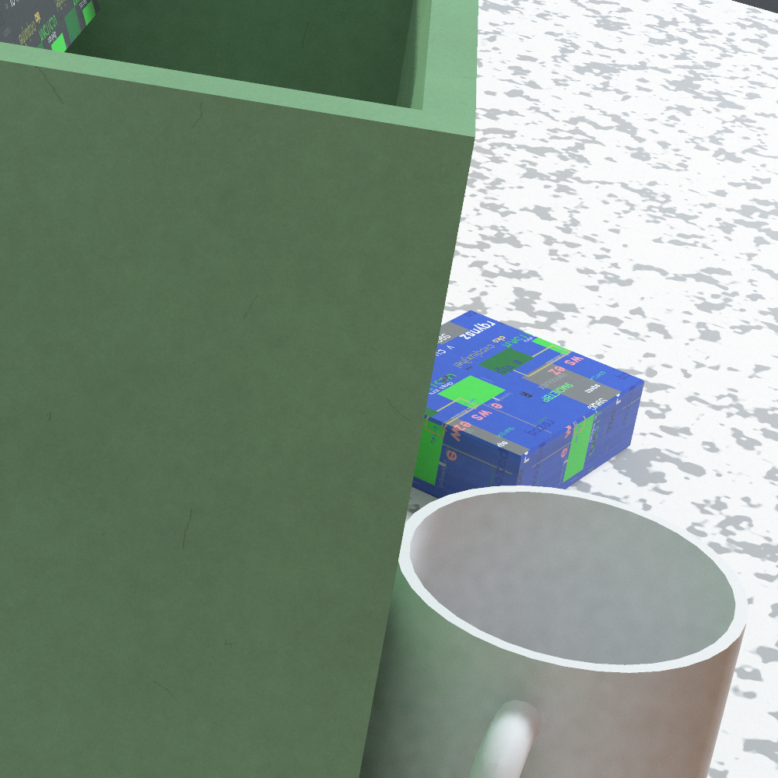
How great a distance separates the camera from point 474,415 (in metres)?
0.750

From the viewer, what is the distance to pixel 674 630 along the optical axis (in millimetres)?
585

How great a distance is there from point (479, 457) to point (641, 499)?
6.5 centimetres

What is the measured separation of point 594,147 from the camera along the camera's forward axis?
1067 mm

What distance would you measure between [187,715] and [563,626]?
17.5cm

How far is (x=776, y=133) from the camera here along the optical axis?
1.124 metres

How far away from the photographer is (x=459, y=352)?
0.790 meters

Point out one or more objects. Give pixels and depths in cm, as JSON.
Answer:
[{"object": "box", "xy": [518, 411], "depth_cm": 75.7}]

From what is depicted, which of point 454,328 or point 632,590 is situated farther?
point 454,328

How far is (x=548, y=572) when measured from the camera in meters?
0.596

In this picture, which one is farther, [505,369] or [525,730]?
[505,369]

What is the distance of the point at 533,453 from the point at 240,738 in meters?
0.299

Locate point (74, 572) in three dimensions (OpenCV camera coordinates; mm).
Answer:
(-56, 33, 435)

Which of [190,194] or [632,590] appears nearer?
[190,194]

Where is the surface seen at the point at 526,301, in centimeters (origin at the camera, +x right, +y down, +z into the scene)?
(5.1, -3.2, 90.1)

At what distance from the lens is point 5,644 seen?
0.442m

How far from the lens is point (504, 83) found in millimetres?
1127

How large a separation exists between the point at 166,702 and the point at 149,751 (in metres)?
0.012
